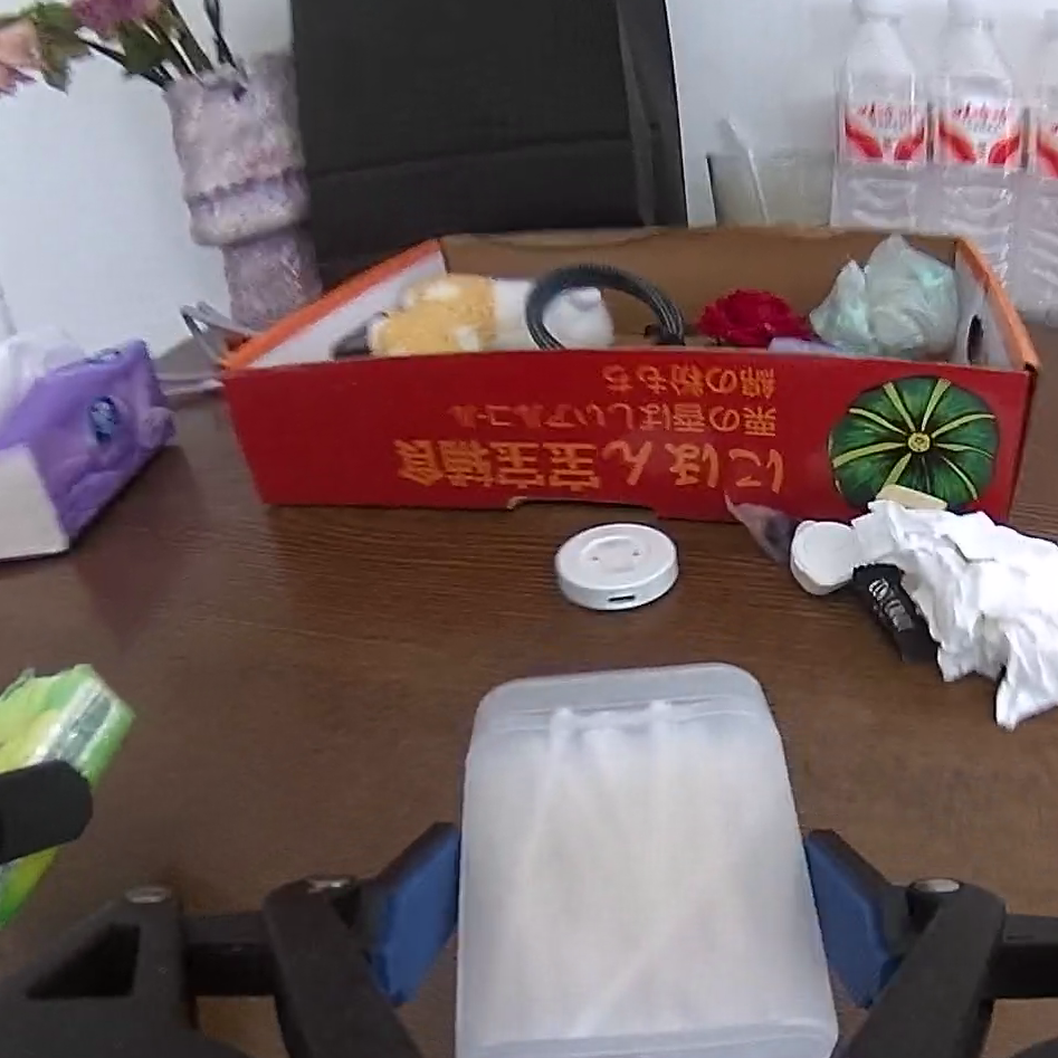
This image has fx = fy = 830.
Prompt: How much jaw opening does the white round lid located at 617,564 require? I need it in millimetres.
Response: 41 millimetres

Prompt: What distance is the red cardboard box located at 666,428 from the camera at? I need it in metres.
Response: 0.29 metres

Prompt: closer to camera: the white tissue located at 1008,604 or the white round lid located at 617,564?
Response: the white tissue

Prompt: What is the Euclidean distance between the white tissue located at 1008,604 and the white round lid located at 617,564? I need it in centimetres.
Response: 13 centimetres

